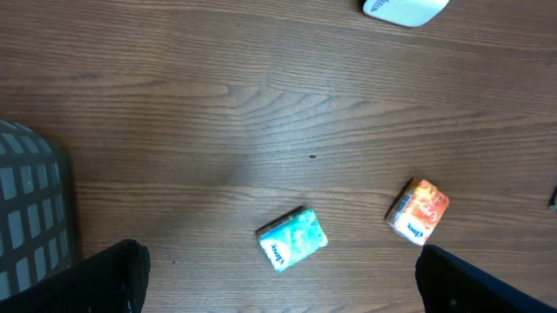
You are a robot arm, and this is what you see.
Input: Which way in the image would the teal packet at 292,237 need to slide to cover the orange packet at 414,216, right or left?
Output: Right.
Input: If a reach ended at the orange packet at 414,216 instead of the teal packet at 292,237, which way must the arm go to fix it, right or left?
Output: Left.
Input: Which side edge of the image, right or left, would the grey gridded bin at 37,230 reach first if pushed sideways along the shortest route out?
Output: Left.
